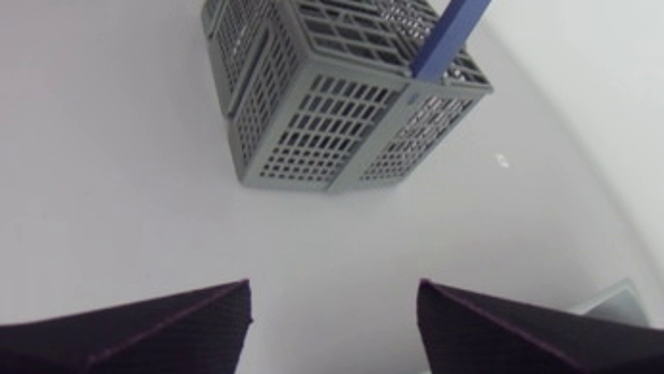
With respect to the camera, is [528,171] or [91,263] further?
[528,171]

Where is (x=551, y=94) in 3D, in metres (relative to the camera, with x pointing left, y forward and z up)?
(-0.389, 0.693, 0.162)

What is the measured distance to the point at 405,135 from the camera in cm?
28.4

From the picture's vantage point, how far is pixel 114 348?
0.187ft

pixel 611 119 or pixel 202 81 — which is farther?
pixel 611 119

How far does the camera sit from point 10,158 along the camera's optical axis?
0.218 m

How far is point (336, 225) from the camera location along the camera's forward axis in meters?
0.309

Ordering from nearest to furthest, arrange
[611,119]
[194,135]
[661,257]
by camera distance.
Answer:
[194,135] < [661,257] < [611,119]

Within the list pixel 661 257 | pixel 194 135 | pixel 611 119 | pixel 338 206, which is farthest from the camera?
pixel 611 119

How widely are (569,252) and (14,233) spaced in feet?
1.656

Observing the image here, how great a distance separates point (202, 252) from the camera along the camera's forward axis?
0.814 feet

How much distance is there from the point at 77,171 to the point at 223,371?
19.4cm

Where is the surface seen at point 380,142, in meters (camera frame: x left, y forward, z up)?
(-0.031, 0.279, 0.028)

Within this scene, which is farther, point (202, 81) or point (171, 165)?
point (202, 81)

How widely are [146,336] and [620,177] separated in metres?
0.727

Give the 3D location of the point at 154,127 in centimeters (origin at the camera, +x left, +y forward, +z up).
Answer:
(12.4, 28.5, 4.1)

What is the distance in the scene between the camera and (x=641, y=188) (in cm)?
56.4

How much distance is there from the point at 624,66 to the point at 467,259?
19.28 inches

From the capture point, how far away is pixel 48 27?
0.950 ft

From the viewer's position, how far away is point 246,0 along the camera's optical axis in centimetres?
28.4

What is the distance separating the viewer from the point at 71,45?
291 mm

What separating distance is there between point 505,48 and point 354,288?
657 millimetres

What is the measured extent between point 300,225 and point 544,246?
27.5cm
